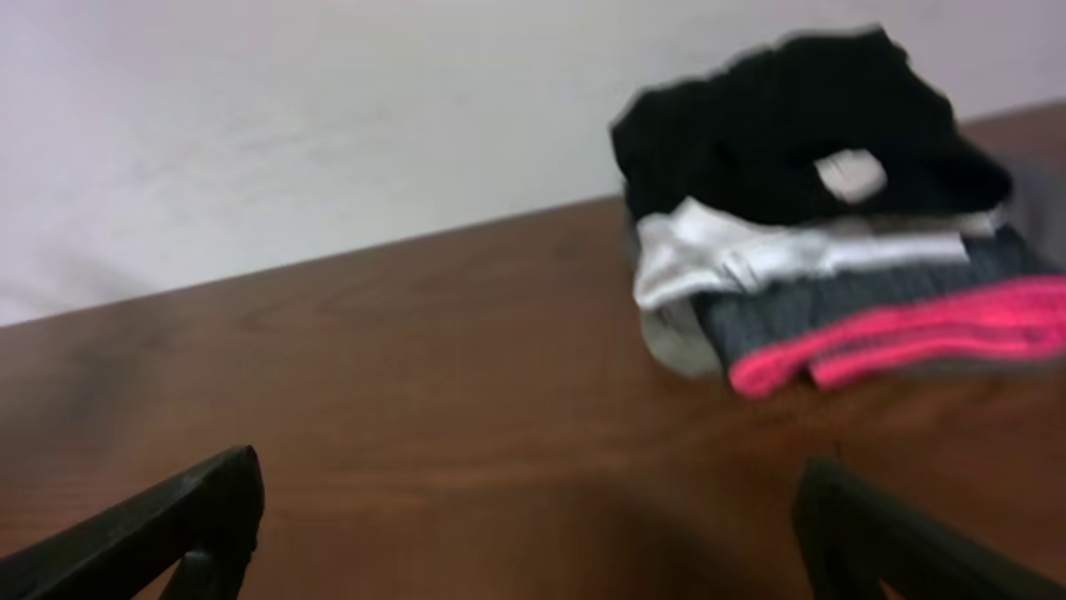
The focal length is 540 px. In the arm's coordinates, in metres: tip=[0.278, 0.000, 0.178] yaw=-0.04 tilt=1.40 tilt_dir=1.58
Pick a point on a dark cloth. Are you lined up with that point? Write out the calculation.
Dark cloth: pixel (720, 139)
Going straight down, the gripper lands: below the picture
Gap right in the picture ≈ 0.098 m
Gap up in the picture ≈ 0.244 m
Picture right, in the arm's axes = (cos(yaw), sin(yaw)) = (cos(-0.04), sin(-0.04)) = (0.999, -0.040)
Picture up, in the arm's axes = (-sin(yaw), cos(yaw)) = (0.040, 0.999)
Move = gap right · picture right + gap up · picture up = 0.098 · (0.999, -0.040) + 0.244 · (0.040, 0.999) = (0.108, 0.240) m
Target = tip + move = (0.278, 0.000) + (0.108, 0.240) = (0.386, 0.240) m
Distance to move = √(0.108² + 0.240²) = 0.263 m
Lined up (within 0.02 m)? 0.263 ≥ 0.02, so no
